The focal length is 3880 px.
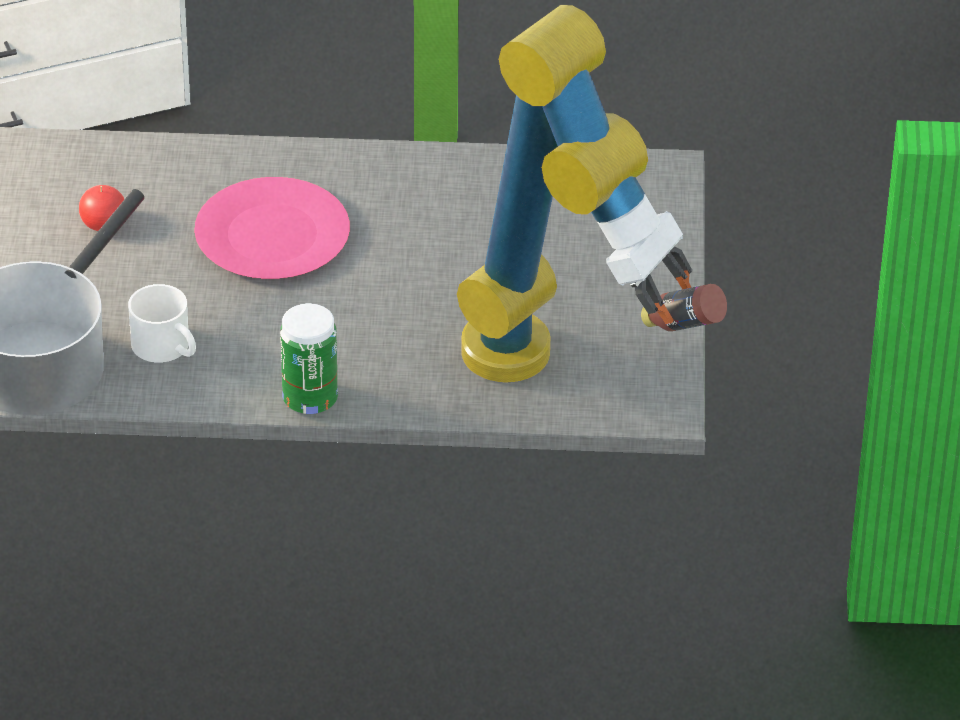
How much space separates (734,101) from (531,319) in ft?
5.63

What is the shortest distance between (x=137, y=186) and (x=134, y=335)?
374 mm

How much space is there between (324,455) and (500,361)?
0.99 metres

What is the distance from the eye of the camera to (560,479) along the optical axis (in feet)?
21.00

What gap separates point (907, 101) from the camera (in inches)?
280.78

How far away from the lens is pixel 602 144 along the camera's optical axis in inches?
201.67

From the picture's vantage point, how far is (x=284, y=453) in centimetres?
643.8

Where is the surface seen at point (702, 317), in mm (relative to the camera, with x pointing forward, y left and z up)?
(5187, -298, 57)

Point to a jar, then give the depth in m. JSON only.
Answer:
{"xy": [309, 359], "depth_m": 5.394}

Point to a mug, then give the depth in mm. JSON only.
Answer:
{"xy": [160, 324], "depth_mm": 5499}

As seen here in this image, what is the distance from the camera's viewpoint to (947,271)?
5.65 m

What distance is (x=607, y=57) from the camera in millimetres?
7218

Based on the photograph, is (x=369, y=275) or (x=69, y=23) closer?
(x=369, y=275)

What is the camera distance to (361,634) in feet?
20.14

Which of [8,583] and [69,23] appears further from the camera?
[69,23]

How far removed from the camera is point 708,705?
19.806 ft

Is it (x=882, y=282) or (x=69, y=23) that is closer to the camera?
(x=882, y=282)

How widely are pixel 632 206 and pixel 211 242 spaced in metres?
0.83

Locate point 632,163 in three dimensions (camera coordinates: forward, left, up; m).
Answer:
(5.146, -0.203, 0.261)
